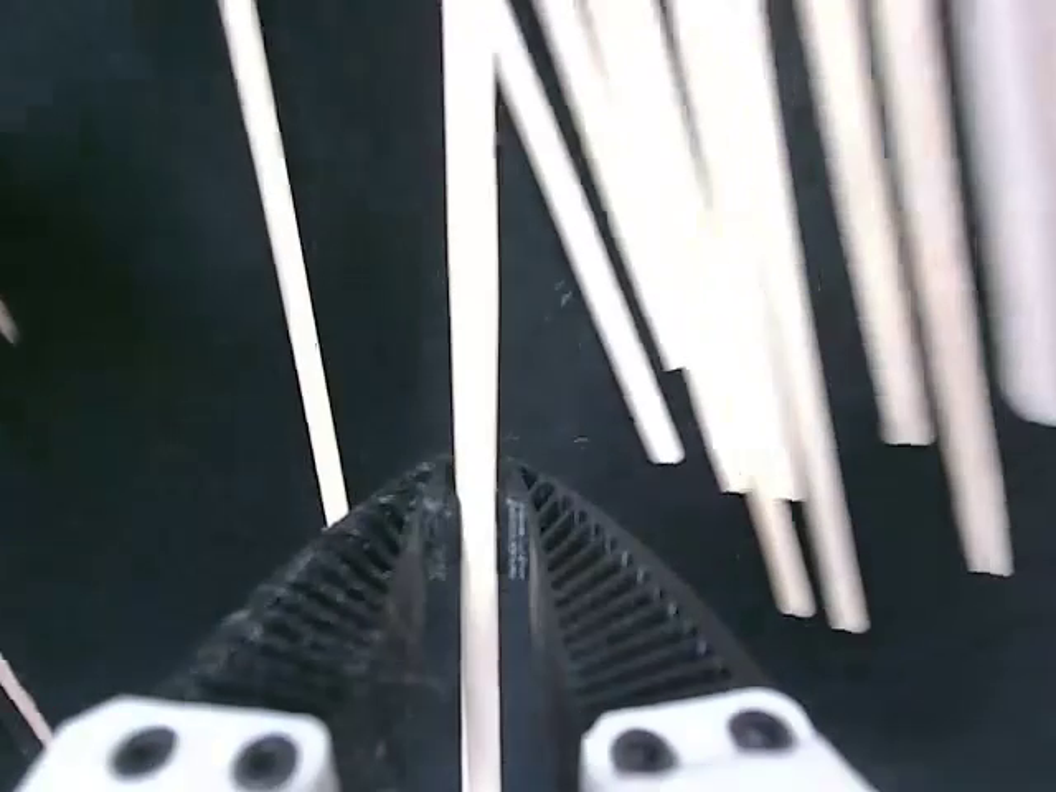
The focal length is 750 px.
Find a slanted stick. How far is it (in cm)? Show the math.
Pixel: (926, 218)
Opposite edges: (916, 290), (971, 283)
Span in pixels = √((971 - 916)² + (290 - 283)²) = 55 px
True span ≈ 1.3 cm
Distance from the camera = focal length × true span / span in pixels = 750 × 1.3 / 55 = 17.7 cm
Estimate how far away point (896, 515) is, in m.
0.188
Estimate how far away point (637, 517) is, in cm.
18.4
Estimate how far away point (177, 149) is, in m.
0.155
